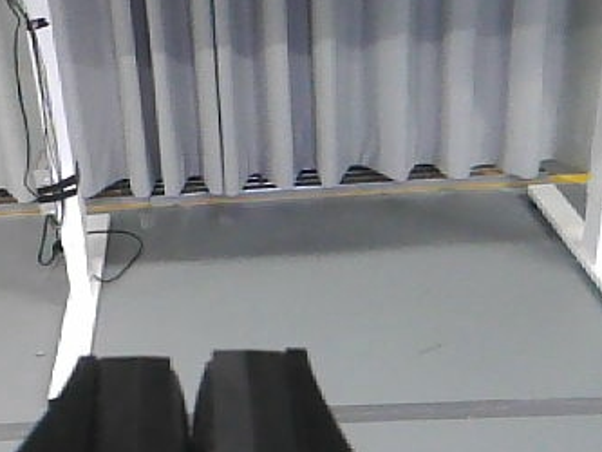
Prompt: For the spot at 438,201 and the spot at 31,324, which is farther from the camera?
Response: spot at 438,201

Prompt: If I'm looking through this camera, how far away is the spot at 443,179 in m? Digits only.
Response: 2.2

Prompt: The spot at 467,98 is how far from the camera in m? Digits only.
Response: 2.1

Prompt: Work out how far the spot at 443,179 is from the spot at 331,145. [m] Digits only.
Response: 0.3

